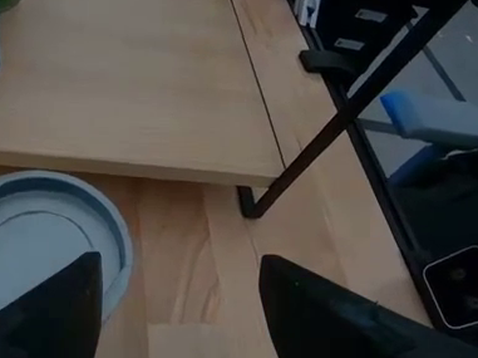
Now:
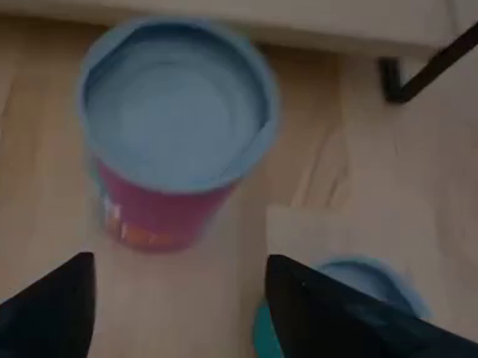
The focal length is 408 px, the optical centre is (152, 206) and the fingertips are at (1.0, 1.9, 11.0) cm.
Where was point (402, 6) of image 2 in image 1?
[241, 146]
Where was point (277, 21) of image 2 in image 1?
[142, 161]
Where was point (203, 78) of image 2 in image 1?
[66, 225]
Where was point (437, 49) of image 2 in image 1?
[272, 178]
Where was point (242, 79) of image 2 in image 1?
[103, 225]
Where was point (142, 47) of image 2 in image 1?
[6, 201]
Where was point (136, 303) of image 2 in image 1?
out of view
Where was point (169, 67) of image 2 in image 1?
[33, 216]
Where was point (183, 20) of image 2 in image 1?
[45, 174]
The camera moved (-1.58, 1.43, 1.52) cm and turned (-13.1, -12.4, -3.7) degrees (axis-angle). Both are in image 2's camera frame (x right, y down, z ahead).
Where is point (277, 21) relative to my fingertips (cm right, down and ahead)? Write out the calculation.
Match in image 1: (142, 161)
Lens distortion: small
Without the rotation = (142, 161) rotated by (13.1, 12.4, 3.7) degrees = (240, 63)
Disparity in y = 63 - 21 = 42 px
Pixels from centre = 63 - 206 = -143 px
Depth = (focal length * move down - pixels from centre * move ahead) / disparity = (408 * 1.43 - (-143) * 1.52) / 42 = (583.44 - (-217.36)) / 42 = 800.8 / 42 = 19.1 cm
Right of the camera = (x - centre x) * depth / focal length = (277 - 152) * 19.1 / 408 = 5.9 cm
Down from the camera = (y - centre y) * depth / focal length = (21 - 206) * 19.1 / 408 = -8.7 cm
Offset = (right, down, depth) - fingertips = (5.9, -8.7, 19.1) - (1.0, 1.9, 11.0) = (4.9, -10.6, 8.1) cm
Is that point where the fingertips would close? no
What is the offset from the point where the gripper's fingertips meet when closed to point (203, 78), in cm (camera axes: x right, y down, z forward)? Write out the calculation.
Match in image 1: (66, 225)
Lens distortion: small
Without the rotation = (66, 225) rotated by (13.1, 12.4, 3.7) degrees = (157, 128)
Disparity in y = 128 - 78 = 50 px
Pixels from centre = 128 - 206 = -78 px
Depth = (focal length * move down - pixels from centre * move ahead) / disparity = (408 * 1.43 - (-78) * 1.52) / 50 = (583.44 - (-118.56)) / 50 = 702 / 50 = 14.0 cm
Right of the camera = (x - centre x) * depth / focal length = (203 - 152) * 14.0 / 408 = 1.8 cm
Down from the camera = (y - centre y) * depth / focal length = (78 - 206) * 14.0 / 408 = -4.4 cm
Offset = (right, down, depth) - fingertips = (1.8, -4.4, 14.0) - (1.0, 1.9, 11.0) = (0.8, -6.3, 3.0) cm
Is that point where the fingertips would close? no
